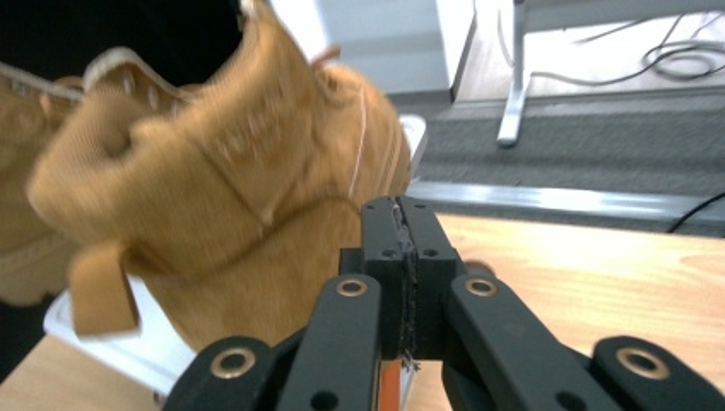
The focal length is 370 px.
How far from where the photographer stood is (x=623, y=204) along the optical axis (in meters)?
1.104

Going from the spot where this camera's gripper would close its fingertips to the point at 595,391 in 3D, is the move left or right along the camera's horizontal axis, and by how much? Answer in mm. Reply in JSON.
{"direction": "right", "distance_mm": 21}

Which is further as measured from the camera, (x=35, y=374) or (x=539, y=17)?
(x=539, y=17)

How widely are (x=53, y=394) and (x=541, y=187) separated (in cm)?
128.5

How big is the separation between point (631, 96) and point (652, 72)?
0.575 feet

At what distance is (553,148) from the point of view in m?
1.339

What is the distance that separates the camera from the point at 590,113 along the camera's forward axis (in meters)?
1.402

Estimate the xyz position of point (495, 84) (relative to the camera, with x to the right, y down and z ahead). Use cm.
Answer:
(61.3, -55.0, 170.1)

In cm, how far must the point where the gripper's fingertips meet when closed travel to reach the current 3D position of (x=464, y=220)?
35.5

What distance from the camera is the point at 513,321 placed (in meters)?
0.061

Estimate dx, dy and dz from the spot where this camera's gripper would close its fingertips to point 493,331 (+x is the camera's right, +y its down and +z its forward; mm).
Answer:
(12, 14, -54)

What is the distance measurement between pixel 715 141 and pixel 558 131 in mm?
444

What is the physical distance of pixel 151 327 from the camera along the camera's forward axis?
249mm

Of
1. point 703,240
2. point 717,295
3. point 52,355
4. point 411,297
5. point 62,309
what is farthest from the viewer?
point 52,355

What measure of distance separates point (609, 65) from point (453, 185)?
0.901m

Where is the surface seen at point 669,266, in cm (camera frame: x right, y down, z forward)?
(28.5, 5.7, 34.1)

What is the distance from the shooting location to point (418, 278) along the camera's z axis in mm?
78

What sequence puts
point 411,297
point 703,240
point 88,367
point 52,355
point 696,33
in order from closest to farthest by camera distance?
point 411,297 → point 703,240 → point 88,367 → point 52,355 → point 696,33

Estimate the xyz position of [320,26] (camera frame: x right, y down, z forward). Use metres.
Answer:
(-0.182, -0.793, 1.652)

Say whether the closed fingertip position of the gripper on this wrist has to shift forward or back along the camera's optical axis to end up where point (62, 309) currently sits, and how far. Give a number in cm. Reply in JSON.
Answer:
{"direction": "forward", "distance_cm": 17.4}

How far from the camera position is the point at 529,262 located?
385 mm

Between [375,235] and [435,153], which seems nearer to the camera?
[375,235]

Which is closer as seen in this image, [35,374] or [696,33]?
[35,374]

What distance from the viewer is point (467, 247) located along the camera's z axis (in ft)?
1.379

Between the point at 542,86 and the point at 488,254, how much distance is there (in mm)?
1462

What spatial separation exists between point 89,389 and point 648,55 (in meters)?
2.044

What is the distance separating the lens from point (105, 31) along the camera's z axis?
1141 millimetres
